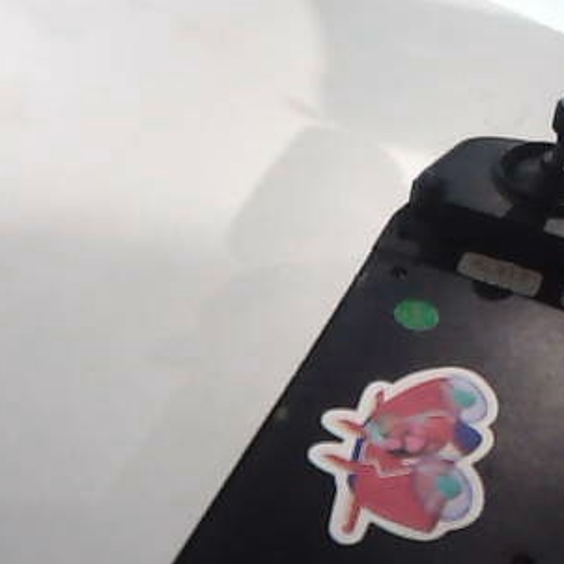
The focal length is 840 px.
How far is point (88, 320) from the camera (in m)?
0.207
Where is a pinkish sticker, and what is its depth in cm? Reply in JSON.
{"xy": [417, 432], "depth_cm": 17.1}
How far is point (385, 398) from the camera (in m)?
0.176
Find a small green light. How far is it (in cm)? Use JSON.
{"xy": [413, 314], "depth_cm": 19.6}
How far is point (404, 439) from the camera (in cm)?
16.9
